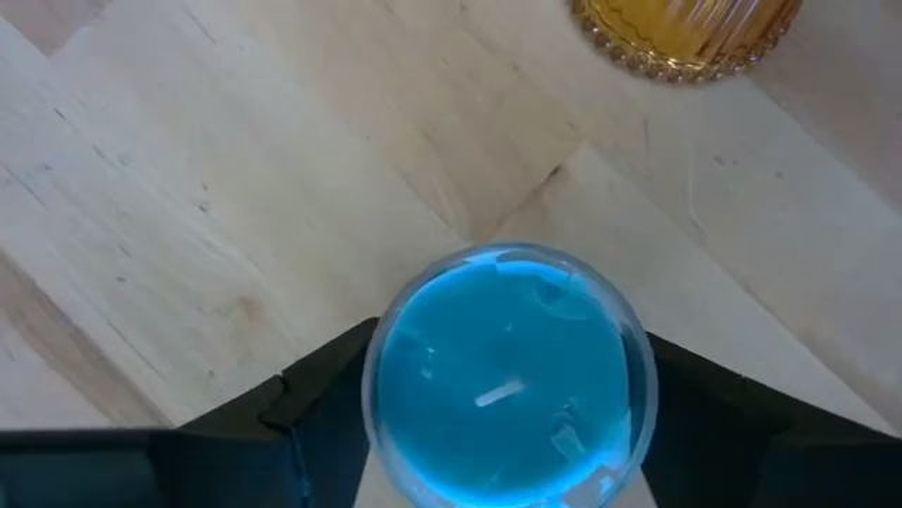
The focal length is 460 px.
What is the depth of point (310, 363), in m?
0.079
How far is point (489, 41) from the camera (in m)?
0.129
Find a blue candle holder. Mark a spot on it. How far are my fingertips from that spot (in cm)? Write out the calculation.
Where the fingertips would meet: at (497, 338), depth ≈ 11.0 cm
Blue candle holder: at (503, 380), depth ≈ 8.3 cm
Forward = object depth - fingertip depth = 8.3 - 11.0 = -2.7 cm
Right of the fingertips ≈ -0.1 cm
Down from the fingertips ≈ 0.3 cm
Total distance = sqrt(forward^2 + right^2 + down^2) = sqrt((-2.7)^2 + (-0.1)^2 + 0.3^2) = 2.7 cm
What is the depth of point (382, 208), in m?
0.124
